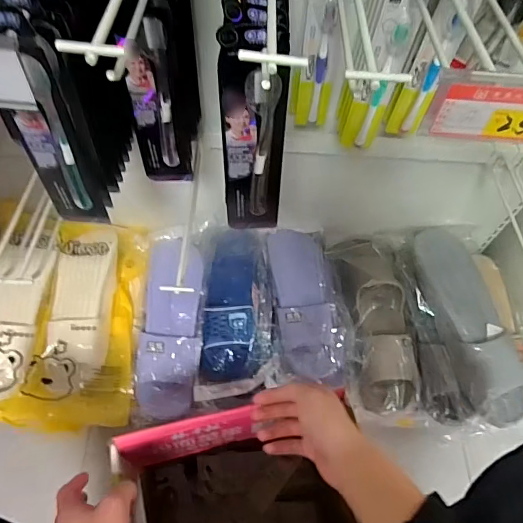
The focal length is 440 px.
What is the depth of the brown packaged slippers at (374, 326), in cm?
87.4
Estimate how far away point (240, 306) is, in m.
0.806
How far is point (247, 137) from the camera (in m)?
0.393
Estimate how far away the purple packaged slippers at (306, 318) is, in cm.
87.6
